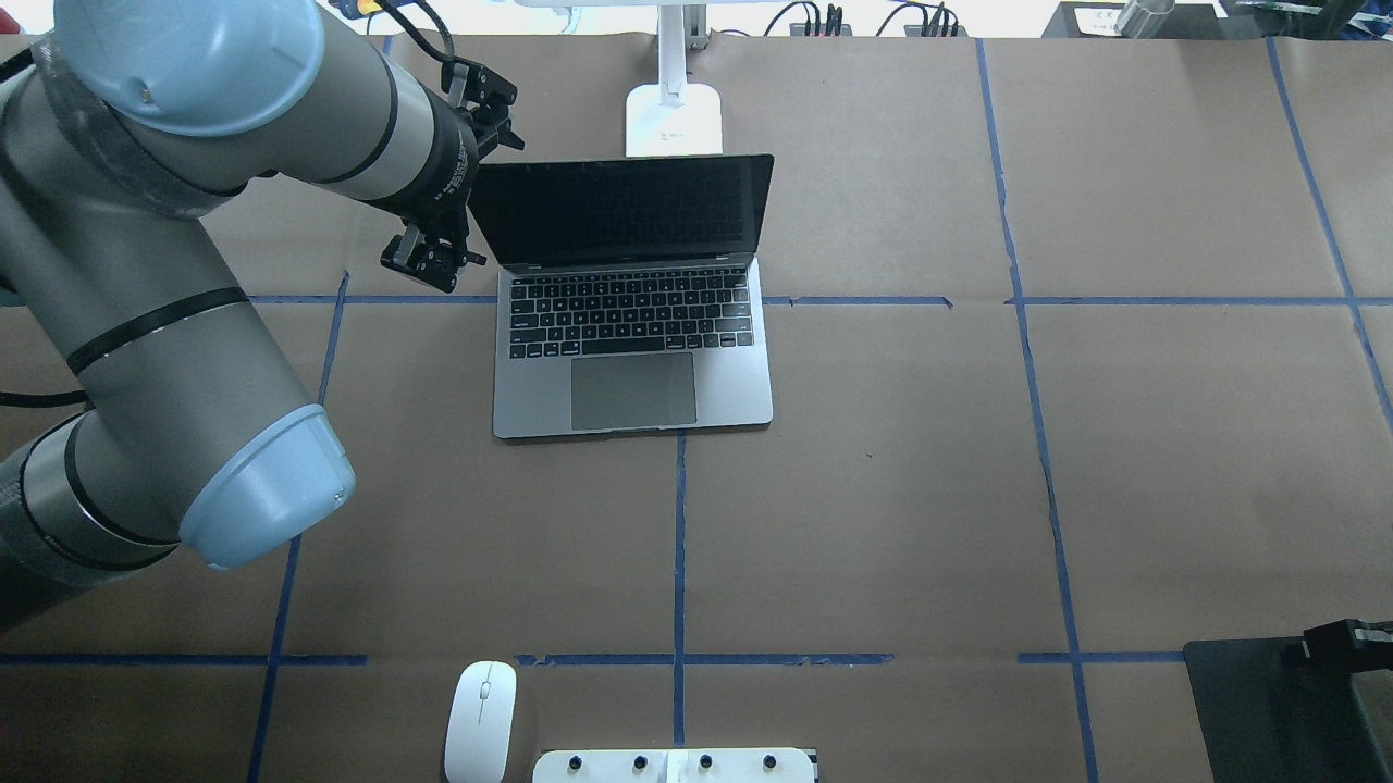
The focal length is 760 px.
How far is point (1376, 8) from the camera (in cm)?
114.0
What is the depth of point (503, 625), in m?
0.77
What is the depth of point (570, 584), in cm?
78.3
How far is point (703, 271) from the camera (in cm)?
90.1
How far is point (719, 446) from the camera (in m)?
0.83
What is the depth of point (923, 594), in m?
0.78
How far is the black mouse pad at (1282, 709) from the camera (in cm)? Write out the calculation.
Edges: (1197, 709), (1368, 709)
Physical size ≈ 16.0 cm
Apparent size = 1368 − 1197 = 171 px
Distance from the camera = focal length × physical size ÷ apparent size = 760 × 16.0 ÷ 171 = 71.1 cm
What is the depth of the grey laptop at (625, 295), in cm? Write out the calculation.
Edges: (495, 299), (755, 291)
Physical size ≈ 30.3 cm
Apparent size = √((755 − 495)² + (299 − 291)²) = 260 px
Distance from the camera = focal length × physical size ÷ apparent size = 760 × 30.3 ÷ 260 = 88.6 cm
